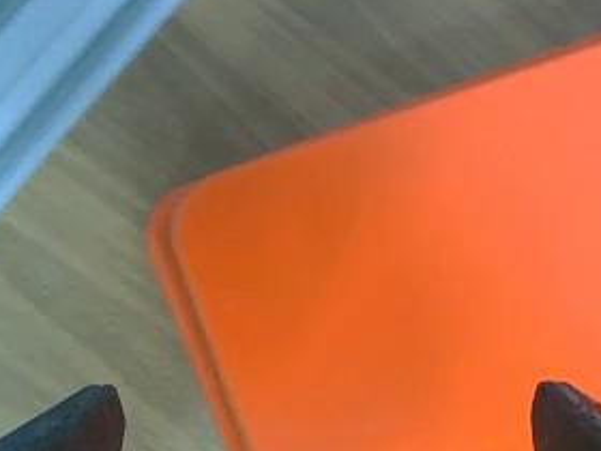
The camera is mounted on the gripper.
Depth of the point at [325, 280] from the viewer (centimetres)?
That's 21.4cm.
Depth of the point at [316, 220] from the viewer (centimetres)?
That's 21.6cm.
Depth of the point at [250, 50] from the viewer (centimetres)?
That's 29.4cm.
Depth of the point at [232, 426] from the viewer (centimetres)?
That's 22.3cm.
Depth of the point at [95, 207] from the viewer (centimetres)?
That's 28.1cm.
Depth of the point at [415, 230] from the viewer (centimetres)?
That's 22.1cm.
